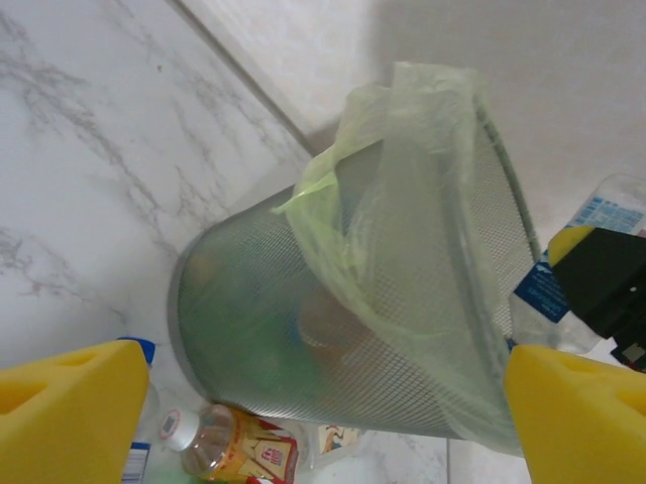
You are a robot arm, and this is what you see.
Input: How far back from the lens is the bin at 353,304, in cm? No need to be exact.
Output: The camera is 22 centimetres from the bin at 353,304.
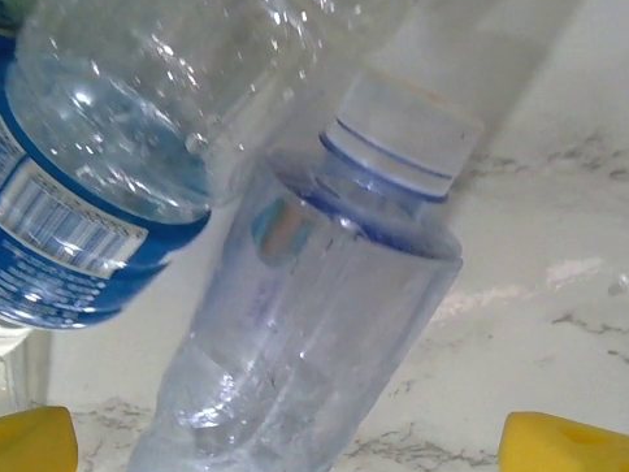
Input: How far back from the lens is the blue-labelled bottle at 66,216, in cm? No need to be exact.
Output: The camera is 11 centimetres from the blue-labelled bottle at 66,216.
